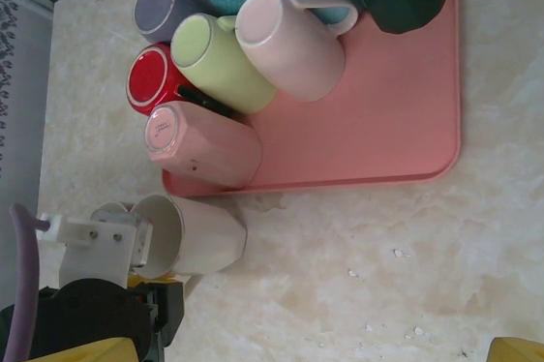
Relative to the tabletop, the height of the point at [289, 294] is 0.0 inches.
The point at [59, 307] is 9.9 inches above the tabletop.
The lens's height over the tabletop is 14.2 inches.
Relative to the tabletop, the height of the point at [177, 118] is 4.4 inches.
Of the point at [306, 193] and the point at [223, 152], the point at [306, 193] is lower.
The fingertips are 10.8 inches off the tabletop.
